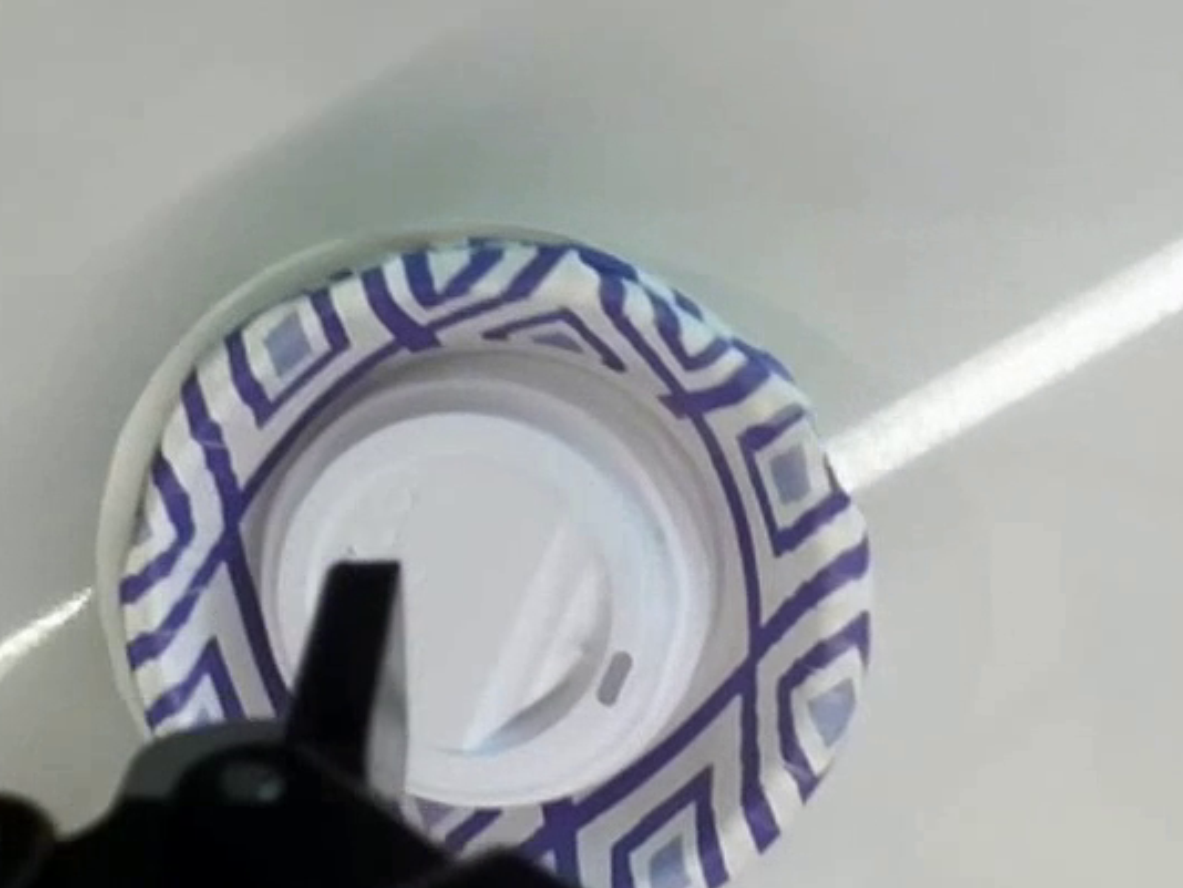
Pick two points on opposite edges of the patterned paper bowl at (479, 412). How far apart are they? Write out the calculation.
Real span ≈ 15.0 cm
Edge pixels: (168, 410), (861, 682)
Span in the image = √((861 − 168)² + (682 − 410)²) = 744 px
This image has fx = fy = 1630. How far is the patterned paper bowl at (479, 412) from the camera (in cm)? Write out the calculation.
Distance = focal length × real span ÷ span in the image = 1630 × 15.0 ÷ 744 = 32.9 cm
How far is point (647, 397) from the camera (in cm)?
33.4
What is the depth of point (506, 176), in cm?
38.1
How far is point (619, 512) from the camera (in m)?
0.325
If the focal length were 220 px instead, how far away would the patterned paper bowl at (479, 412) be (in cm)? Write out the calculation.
Distance = focal length × real span ÷ span in the image = 220 × 15.0 ÷ 744 = 4.4 cm
